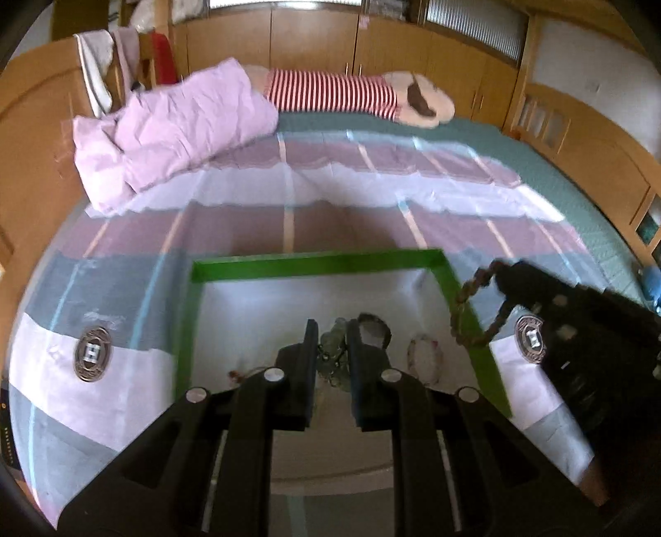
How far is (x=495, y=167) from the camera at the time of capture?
0.643 m

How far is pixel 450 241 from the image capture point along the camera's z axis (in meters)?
0.385

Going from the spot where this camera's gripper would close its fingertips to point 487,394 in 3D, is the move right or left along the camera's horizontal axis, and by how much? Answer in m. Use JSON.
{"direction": "right", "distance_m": 0.148}

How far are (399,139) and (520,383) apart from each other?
2.239 ft

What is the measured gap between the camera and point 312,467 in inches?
6.78

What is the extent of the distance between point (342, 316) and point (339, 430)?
0.128m

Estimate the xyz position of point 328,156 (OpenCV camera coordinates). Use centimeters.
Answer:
(-0.5, -24.7, 55.7)

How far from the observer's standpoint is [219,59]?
767 millimetres

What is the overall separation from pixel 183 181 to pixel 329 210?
330 millimetres

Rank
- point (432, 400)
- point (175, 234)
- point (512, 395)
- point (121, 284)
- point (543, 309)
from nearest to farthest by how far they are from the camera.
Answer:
point (432, 400) → point (543, 309) → point (512, 395) → point (121, 284) → point (175, 234)

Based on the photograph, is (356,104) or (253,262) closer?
(253,262)

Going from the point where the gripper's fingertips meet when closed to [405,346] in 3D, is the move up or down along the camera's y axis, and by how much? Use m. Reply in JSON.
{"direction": "down", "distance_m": 0.059}

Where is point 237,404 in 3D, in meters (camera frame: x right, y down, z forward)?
(-0.027, 0.041, 0.061)

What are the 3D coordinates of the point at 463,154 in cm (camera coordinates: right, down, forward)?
(42.0, -34.2, 67.5)

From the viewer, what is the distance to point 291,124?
2.349 ft

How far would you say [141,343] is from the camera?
0.758 ft

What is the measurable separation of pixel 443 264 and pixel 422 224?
0.524 ft

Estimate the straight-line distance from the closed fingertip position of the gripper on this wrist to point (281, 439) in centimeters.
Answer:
14.7

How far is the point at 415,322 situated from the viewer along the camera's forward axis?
288mm

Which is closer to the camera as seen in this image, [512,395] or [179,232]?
[512,395]

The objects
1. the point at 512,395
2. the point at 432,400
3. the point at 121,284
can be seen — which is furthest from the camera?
the point at 121,284

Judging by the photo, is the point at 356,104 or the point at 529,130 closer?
the point at 356,104

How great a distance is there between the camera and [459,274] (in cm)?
34.3

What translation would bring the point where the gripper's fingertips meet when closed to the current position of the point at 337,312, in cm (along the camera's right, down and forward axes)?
(0.8, 2.3, 15.8)

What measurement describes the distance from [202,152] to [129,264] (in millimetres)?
308

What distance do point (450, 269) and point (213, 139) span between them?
0.545m

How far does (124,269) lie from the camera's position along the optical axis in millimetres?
297
